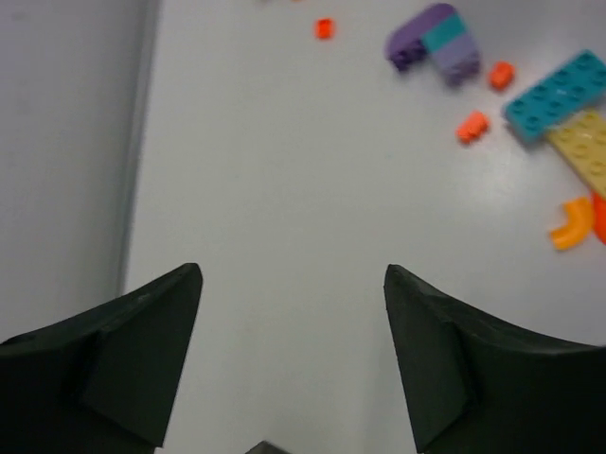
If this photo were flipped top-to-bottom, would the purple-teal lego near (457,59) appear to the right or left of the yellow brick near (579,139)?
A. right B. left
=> B
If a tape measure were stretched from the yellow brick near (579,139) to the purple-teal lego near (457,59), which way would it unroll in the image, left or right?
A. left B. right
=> A
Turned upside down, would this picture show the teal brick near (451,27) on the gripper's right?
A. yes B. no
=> B
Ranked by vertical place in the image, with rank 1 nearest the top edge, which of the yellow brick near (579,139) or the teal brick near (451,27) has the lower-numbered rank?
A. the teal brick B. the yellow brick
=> A
